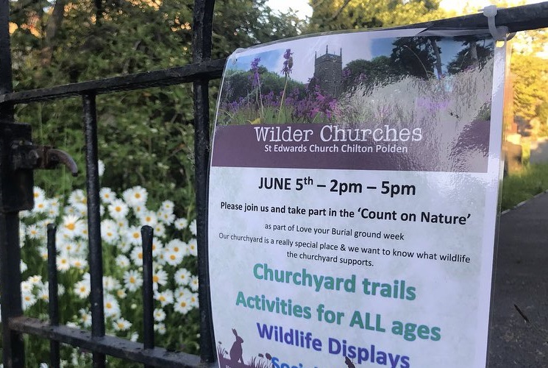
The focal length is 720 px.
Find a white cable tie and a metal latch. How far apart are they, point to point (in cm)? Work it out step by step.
White cable tie: pixel (493, 26), depth ≈ 47.5 cm
Metal latch: pixel (40, 157), depth ≈ 76.9 cm
Difference across the image ≈ 40.0 cm
Depth difference = 76.9 - 47.5 = 29.4 cm
Total distance = sqrt(difference across the image^2 + depth difference^2) = sqrt(40.0^2 + 29.4^2) = 49.6 cm
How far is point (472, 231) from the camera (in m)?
0.48
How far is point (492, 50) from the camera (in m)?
0.48
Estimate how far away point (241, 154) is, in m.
0.56
